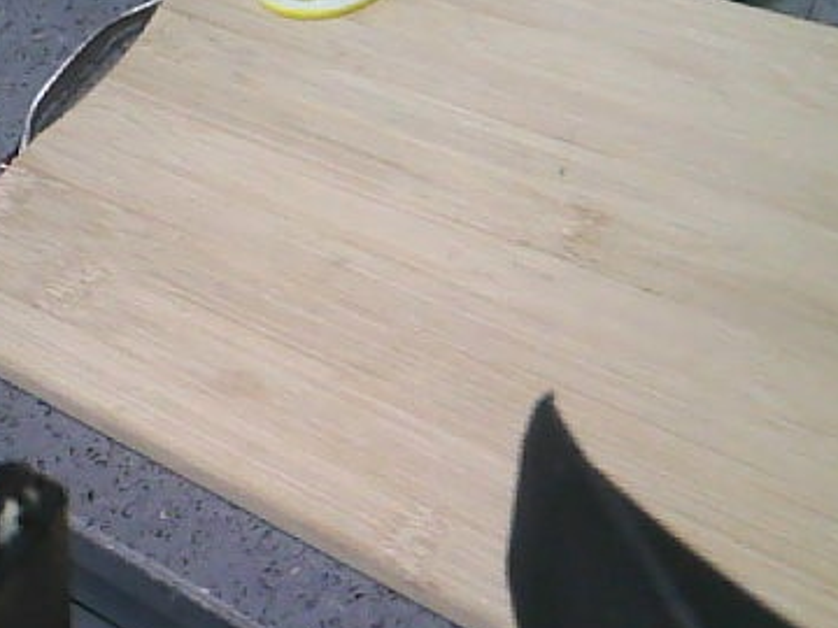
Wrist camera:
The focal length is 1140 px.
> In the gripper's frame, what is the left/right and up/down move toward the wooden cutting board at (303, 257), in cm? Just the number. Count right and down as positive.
[1.0, 6.4]
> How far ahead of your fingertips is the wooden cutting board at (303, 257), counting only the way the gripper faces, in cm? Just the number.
23.4
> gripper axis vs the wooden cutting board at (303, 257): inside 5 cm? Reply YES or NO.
NO
